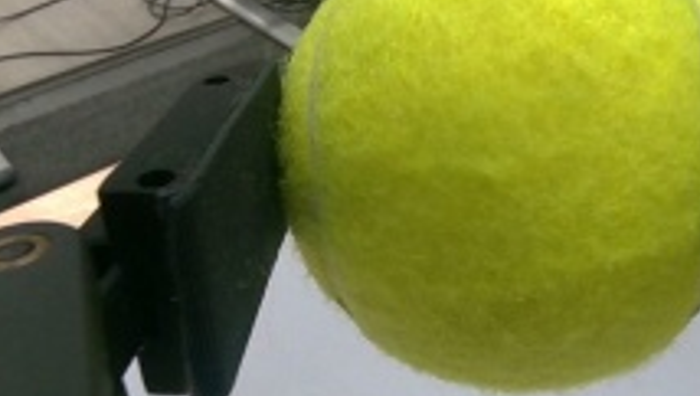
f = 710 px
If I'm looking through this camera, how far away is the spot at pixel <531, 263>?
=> Roughly 0.079 m
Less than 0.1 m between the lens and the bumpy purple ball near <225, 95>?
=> No bumpy purple ball in view
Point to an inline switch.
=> Not in the image
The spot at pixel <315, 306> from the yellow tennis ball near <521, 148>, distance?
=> Roughly 0.305 m
